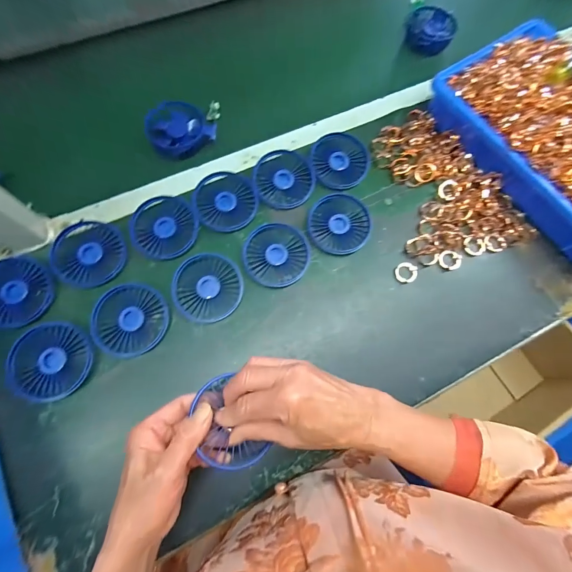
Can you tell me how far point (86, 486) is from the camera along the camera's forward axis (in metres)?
0.337

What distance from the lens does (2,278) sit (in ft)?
1.221

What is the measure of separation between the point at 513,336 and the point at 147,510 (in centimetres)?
45.3

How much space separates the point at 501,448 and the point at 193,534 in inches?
12.59

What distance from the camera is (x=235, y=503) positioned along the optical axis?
0.334 m

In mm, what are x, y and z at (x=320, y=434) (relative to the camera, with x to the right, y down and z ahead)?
(29, 126, 256)

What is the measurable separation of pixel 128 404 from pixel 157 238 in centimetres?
20.9

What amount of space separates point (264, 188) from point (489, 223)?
12.97 inches

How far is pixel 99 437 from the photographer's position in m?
0.350

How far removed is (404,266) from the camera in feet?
1.373

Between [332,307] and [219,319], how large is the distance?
14.9cm

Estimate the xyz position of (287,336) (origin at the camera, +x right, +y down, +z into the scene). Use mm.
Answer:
(1, 65, 388)

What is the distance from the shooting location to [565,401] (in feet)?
2.081

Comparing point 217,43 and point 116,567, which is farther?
point 217,43

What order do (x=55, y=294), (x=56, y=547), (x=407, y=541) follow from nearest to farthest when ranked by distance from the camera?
1. (x=407, y=541)
2. (x=56, y=547)
3. (x=55, y=294)

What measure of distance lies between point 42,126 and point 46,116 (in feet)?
0.063

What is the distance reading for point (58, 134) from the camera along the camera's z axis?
54.6 centimetres

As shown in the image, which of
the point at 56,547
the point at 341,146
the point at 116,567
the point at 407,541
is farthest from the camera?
the point at 341,146

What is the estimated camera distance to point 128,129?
0.609m

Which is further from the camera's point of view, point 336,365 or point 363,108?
point 363,108

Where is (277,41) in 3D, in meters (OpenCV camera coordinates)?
(-0.023, -0.635, 0.787)

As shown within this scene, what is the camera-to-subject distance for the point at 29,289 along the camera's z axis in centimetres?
37.8

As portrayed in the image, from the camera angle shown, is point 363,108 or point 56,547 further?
point 363,108
